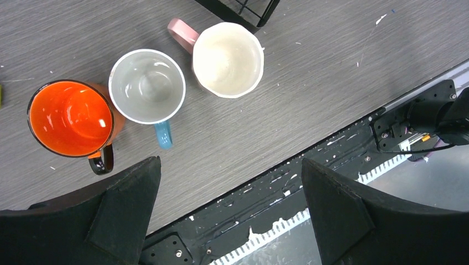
> How far forward must the end effector still travel before its fingertips draw even with the light blue cup at (147, 83) (cm)?
19.8 centimetres.
> Say whether the orange cup at (75, 120) is left of the gripper.
Yes.
> Where does the dish rack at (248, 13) sit laterally compared with the fingertips (cm)?
2.4 centimetres to the right.
> Is my end effector aligned on the pink cup at (225, 49) inside 2 centimetres?
No.
> Tell me how much farther the gripper must advance to line up with the pink cup at (225, 49). In cm, please.
18.5 centimetres.
> Which way is the light blue cup at (147, 83), left or right of the gripper jaws?
Left.
> How far to go forward till I'm level with the dish rack (cm)?
28.6 centimetres.
> Measured only along the gripper's pointing direction, how far away from the fingertips is the orange cup at (75, 120) (cm)?
14.9 centimetres.
